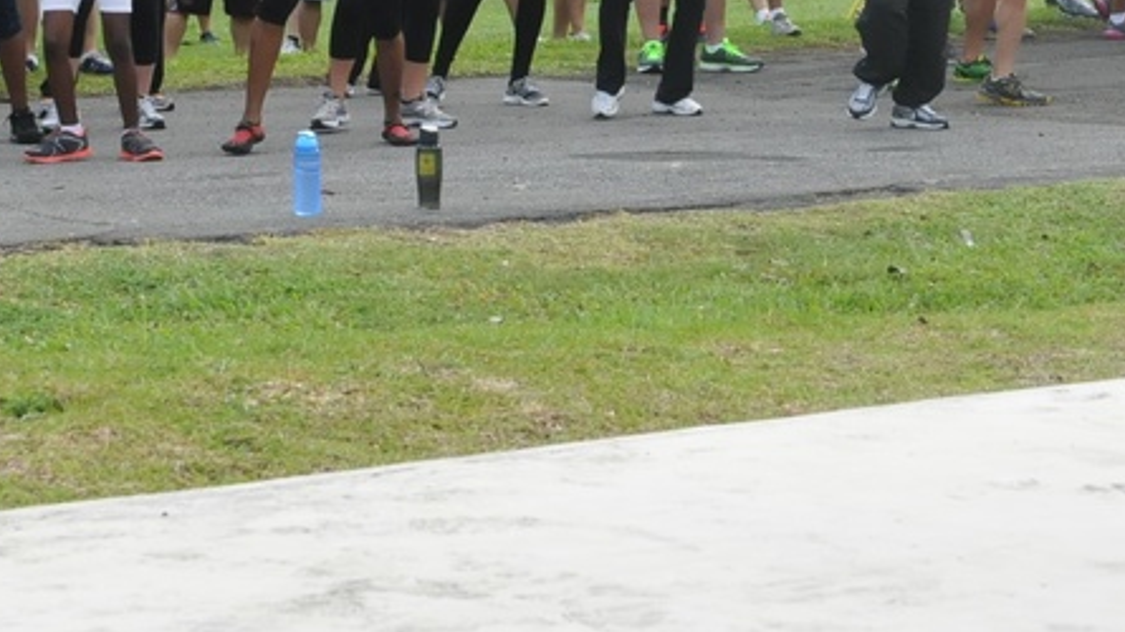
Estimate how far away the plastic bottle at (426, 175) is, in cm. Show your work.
Edge pixels: (429, 129), (428, 211)
Physical span ≈ 26.9 cm
Apparent span = sqrt((429 - 428)^2 + (211 - 129)^2) = 82 px
Focal length ≈ 2870 px
Distance = focal length * physical span / apparent span = 2870 * 26.9 / 82 = 941.5 cm
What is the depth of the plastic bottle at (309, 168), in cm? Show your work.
Edge pixels: (307, 129), (308, 218)
Physical span ≈ 28.8 cm
Apparent span = sqrt((308 - 307)^2 + (218 - 129)^2) = 89 px
Distance = focal length * physical span / apparent span = 2870 * 28.8 / 89 = 928.7 cm
